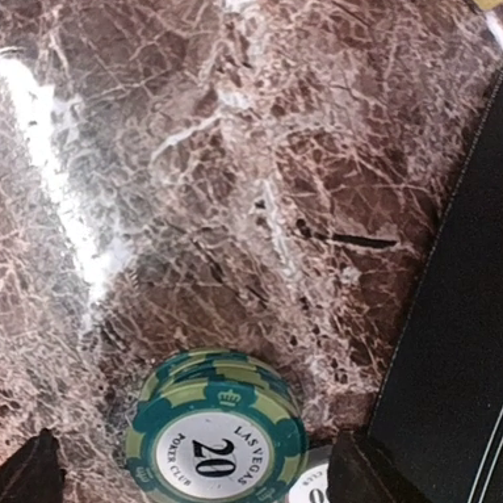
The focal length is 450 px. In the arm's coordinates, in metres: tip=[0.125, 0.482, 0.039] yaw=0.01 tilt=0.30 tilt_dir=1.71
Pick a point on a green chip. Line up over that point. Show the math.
Green chip: pixel (216, 448)
Going straight down, the gripper lands at: (195, 461)
Offset right in the picture ≈ 0.004 m
Offset up in the picture ≈ 0.005 m
Picture right, in the arm's axes = (cos(yaw), sin(yaw)) = (cos(0.01), sin(0.01)) = (1.000, 0.010)
Picture up, in the arm's axes = (-sin(yaw), cos(yaw)) = (-0.010, 1.000)
Move = offset right * picture right + offset up * picture up = 0.004 * (1.000, 0.010) + 0.005 * (-0.010, 1.000) = (0.004, 0.005) m
Target = tip + move = (0.125, 0.482) + (0.004, 0.005) = (0.129, 0.487) m
Length of the move = sqrt(0.004^2 + 0.005^2) = 0.006 m
Already lined up (within 0.02 m)? 0.006 < 0.02, so yes
